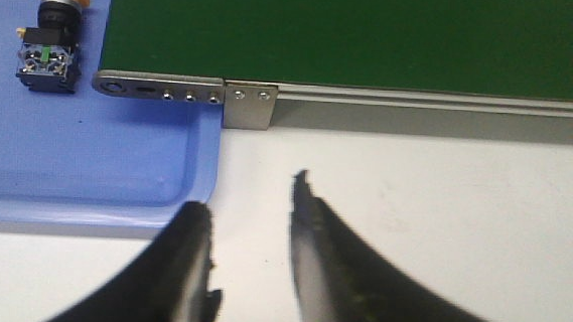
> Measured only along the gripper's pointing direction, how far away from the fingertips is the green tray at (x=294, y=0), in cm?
23.1 cm
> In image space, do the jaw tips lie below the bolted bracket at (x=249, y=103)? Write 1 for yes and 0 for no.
1
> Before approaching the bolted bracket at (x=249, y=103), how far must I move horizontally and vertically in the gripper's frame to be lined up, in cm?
right: 0.2 cm and down: 3.0 cm
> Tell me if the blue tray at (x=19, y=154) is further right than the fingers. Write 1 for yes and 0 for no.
0
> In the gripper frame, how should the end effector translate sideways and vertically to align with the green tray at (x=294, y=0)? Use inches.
right: 1.2 in and up: 1.2 in
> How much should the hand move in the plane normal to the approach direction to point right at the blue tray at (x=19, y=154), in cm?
left: 15.4 cm and down: 7.0 cm
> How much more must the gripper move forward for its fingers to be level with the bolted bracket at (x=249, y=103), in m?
0.203 m
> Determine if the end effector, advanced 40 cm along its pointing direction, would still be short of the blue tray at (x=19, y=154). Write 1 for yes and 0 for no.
0
